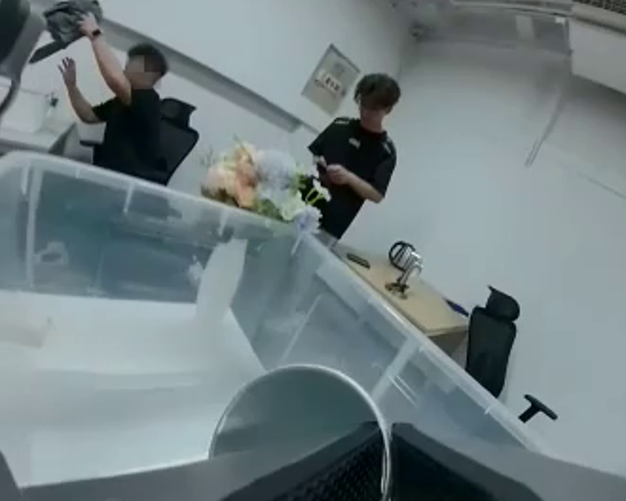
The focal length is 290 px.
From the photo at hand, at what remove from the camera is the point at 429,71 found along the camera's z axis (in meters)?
2.545

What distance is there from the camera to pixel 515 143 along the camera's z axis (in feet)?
6.075

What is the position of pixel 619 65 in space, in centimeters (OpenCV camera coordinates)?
(180.9, -127.5, 99.7)

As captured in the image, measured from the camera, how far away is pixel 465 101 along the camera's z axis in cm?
221.1

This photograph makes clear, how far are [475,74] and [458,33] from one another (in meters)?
0.513

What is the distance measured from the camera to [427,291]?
1961 millimetres

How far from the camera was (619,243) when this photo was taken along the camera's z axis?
1.223 m

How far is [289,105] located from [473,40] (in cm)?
181.6

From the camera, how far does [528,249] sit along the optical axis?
169.3 cm

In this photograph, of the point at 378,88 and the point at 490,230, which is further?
the point at 490,230

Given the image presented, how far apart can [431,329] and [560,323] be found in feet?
3.667

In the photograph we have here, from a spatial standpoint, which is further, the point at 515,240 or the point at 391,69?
the point at 391,69

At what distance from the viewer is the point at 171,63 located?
1876 mm

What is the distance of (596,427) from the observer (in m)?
1.092

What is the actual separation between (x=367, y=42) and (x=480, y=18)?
1.114 m

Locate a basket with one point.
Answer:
(148, 293)

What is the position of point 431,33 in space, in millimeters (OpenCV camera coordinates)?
(1076, -2288, 2438)

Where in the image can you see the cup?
(285, 412)
